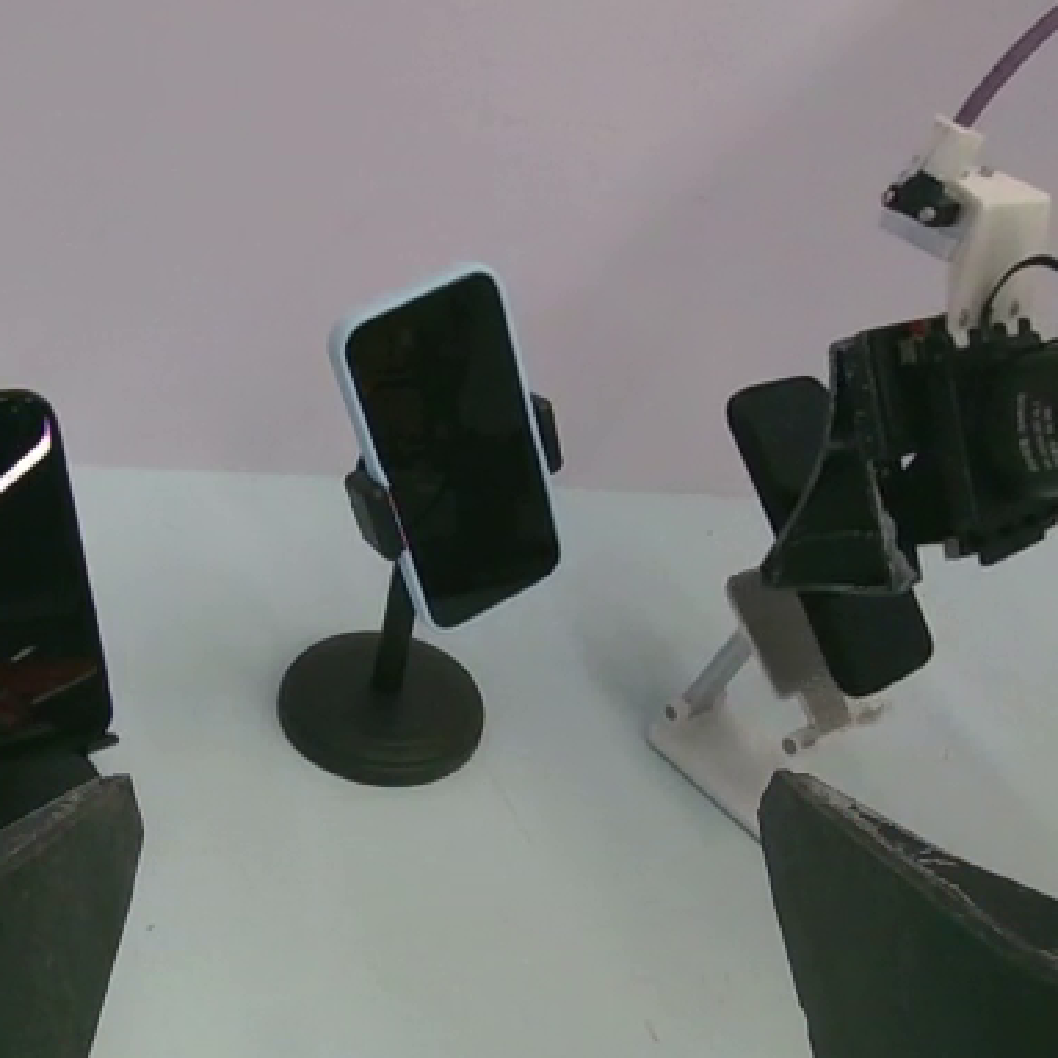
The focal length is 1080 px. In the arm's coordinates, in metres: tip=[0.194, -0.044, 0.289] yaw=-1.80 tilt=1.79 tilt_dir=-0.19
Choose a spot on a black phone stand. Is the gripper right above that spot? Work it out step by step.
Black phone stand: at (379, 708)
Spot straight below the gripper: below the image
Error right in the image ≈ 0.006 m
Error up in the image ≈ 0.328 m
Image right, in the arm's axes = (cos(yaw), sin(yaw)) = (cos(-1.80), sin(-1.80)) = (-0.227, -0.974)
Image up, in the arm's axes = (-sin(yaw), cos(yaw)) = (0.974, -0.227)
Move = error right × image right + error up × image up = 0.006 × (-0.227, -0.974) + 0.328 × (0.974, -0.227) = (0.318, -0.080) m
New position = tip + move = (0.194, -0.044) + (0.318, -0.080) = (0.512, -0.124) m
Length of the move = √(0.318² + (-0.080)²) = 0.328 m
Lined up (within 0.02 m)? 0.328 ≥ 0.02, so no
